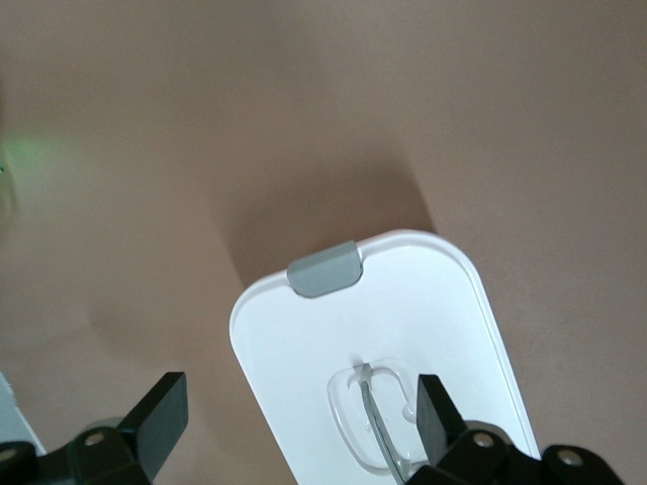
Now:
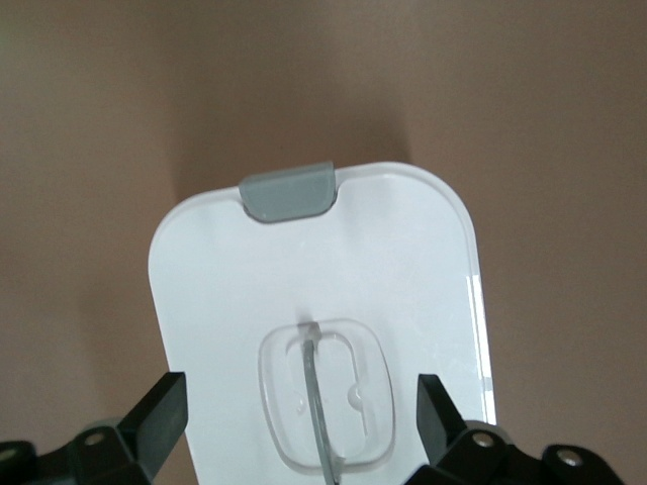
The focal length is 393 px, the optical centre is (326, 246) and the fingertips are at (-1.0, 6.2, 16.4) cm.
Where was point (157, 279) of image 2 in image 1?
[240, 350]
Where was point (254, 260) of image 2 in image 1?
[309, 325]
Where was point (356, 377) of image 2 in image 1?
[406, 398]
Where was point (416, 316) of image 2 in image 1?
[444, 348]
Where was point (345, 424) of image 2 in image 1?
[404, 434]
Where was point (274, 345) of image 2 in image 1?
[338, 384]
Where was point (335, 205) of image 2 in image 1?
[362, 276]
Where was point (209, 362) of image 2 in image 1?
[292, 404]
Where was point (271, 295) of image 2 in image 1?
[328, 349]
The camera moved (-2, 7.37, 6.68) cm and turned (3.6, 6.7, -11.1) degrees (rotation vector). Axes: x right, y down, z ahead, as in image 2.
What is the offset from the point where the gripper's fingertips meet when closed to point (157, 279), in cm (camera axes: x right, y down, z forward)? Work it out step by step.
Match in image 1: (240, 350)
Lens distortion: small
With the camera's turn undone = (240, 350) rotated by (-3.6, -6.7, 11.1) degrees = (166, 357)
Disparity in y = 357 - 279 = 78 px
Pixels from centre = 357 - 246 = 111 px
Depth = (focal length × move down - pixels from centre × move ahead) / disparity = (393 × 7.37 - 111 × 6.68) / 78 = (2896.41 - 741.48) / 78 = 2154.93 / 78 = 27.6 cm
Right of the camera = (x - centre x) × depth / focal length = (157 - 326) × 27.6 / 393 = -11.9 cm
Down from the camera = (y - centre y) × depth / focal length = (279 - 246) × 27.6 / 393 = 2.3 cm
From the fingertips = (right, down, depth) - fingertips = (-11.9, 2.3, 27.6) - (-1.0, 6.2, 16.4) = (-10.9, -3.9, 11.2) cm
Is that point where the fingertips would close? no
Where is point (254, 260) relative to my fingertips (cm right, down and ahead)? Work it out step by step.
Match in image 1: (309, 325)
Lens distortion: small
With the camera's turn undone = (309, 325) rotated by (-3.6, -6.7, 11.1) degrees = (244, 343)
Disparity in y = 343 - 260 = 83 px
Pixels from centre = 343 - 246 = 97 px
Depth = (focal length × move down - pixels from centre × move ahead) / disparity = (393 × 7.37 - 97 × 6.68) / 83 = (2896.41 - 647.96) / 83 = 2248.45 / 83 = 27.1 cm
Right of the camera = (x - centre x) × depth / focal length = (254 - 326) × 27.1 / 393 = -5.0 cm
Down from the camera = (y - centre y) × depth / focal length = (260 - 246) × 27.1 / 393 = 1.0 cm
From the fingertips = (right, down, depth) - fingertips = (-5.0, 1.0, 27.1) - (-1.0, 6.2, 16.4) = (-4.0, -5.2, 10.7) cm
Is that point where the fingertips would close? no
